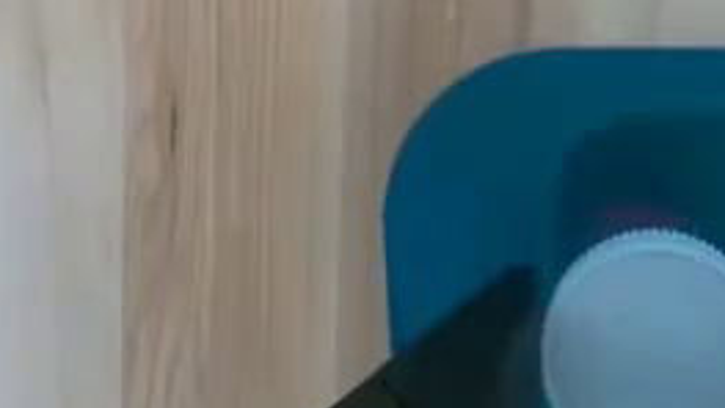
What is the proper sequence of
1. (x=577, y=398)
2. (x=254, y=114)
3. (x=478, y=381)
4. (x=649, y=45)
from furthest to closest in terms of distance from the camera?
(x=254, y=114)
(x=649, y=45)
(x=577, y=398)
(x=478, y=381)

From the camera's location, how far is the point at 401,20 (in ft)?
0.531

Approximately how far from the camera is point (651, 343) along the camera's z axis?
9.2 cm

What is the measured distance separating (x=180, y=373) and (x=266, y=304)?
0.022 metres

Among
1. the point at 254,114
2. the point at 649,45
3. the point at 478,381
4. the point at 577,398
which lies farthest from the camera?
the point at 254,114

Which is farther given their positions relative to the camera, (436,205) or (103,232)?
(103,232)

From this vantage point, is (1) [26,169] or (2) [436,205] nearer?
(2) [436,205]

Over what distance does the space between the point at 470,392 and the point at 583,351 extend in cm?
2.6

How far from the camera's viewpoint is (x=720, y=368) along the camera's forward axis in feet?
0.297

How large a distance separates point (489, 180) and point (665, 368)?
0.070m

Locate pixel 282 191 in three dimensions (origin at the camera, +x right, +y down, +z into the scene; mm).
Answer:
(-14, -3, 173)

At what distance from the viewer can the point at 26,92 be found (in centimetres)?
18.7

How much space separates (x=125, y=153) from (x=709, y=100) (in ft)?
0.357

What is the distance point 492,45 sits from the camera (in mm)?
157

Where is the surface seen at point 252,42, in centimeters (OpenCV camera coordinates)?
(-1.9, -3.0, 17.1)

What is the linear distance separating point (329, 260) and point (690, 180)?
6.8cm

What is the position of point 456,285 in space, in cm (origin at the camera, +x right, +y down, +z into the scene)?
(1.7, 1.4, 16.3)

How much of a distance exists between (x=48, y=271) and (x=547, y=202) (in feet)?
0.322

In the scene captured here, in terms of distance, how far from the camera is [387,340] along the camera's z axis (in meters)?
0.171

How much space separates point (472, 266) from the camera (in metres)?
0.161

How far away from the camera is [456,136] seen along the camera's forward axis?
0.521 feet

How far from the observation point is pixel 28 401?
0.643 feet

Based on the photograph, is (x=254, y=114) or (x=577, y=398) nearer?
(x=577, y=398)
